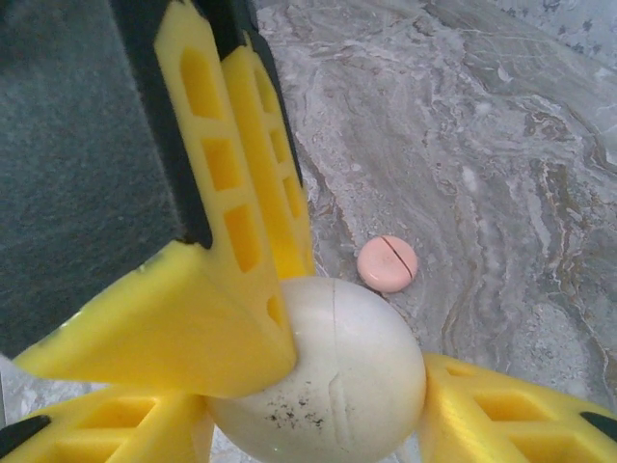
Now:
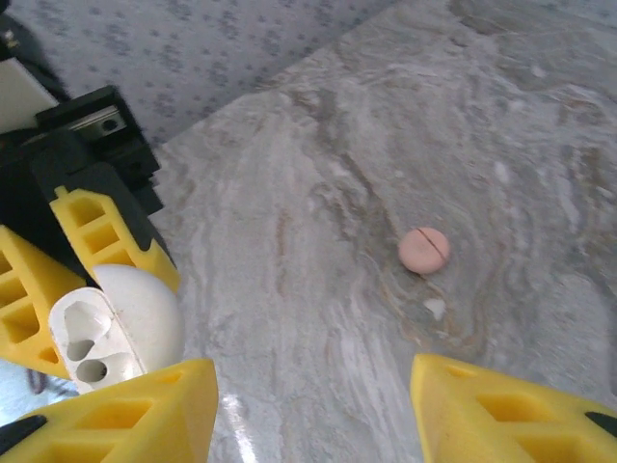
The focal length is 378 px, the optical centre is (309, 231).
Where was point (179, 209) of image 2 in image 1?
hidden
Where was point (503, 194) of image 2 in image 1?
[472, 205]
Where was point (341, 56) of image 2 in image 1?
[290, 21]
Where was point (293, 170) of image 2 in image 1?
hidden
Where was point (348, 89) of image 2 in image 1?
[297, 59]
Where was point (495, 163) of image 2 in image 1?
[462, 168]
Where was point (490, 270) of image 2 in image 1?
[460, 293]
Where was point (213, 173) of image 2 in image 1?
hidden
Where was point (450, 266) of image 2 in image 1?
[416, 285]
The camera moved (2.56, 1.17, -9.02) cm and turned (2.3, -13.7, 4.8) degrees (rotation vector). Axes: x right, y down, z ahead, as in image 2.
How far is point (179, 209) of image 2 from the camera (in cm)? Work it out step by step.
In image 1: hidden, so can't triangulate
Depth by eye ≈ 56.1 cm
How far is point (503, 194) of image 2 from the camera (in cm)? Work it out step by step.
In image 1: (472, 205)
Lens distortion: small
With the camera's turn undone = (472, 205) rotated by (-2.3, 13.7, -4.8) degrees = (591, 198)
Parallax in x = 591 - 503 = 88 px
Pixels from centre = 591 - 309 = 282 px
Depth = (focal length × move right - pixels from centre × move ahead) / parallax = (378 × 2.56 - 282 × (-9.02)) / 88 = (967.68 - (-2543.64)) / 88 = 3511.32 / 88 = 39.9 cm
